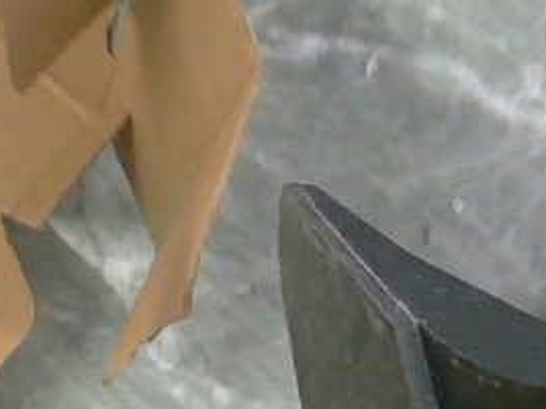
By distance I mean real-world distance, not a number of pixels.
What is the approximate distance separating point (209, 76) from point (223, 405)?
206 millimetres

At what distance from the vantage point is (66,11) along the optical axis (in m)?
0.23

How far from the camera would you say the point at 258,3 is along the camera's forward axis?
1.412 ft

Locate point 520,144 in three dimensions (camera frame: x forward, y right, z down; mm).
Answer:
(446, 116, -30)

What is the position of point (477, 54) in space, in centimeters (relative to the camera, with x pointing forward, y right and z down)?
(44.8, 9.8, -7.4)

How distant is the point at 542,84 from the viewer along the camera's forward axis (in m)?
0.45

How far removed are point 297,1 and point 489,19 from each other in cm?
9.6

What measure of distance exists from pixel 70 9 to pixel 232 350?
216 mm

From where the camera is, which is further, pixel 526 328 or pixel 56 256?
pixel 56 256

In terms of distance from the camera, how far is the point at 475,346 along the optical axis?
83 mm

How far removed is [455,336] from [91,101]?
31.9 cm

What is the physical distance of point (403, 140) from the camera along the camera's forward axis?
436 mm

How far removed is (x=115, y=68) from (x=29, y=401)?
15.2cm

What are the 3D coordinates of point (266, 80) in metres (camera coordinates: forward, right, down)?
(0.427, -0.004, -0.060)

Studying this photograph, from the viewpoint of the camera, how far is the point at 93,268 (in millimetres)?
402

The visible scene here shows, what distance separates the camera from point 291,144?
426mm

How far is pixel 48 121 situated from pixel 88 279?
0.07 meters

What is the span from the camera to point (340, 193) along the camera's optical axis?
42.7 centimetres

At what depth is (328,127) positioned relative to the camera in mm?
430
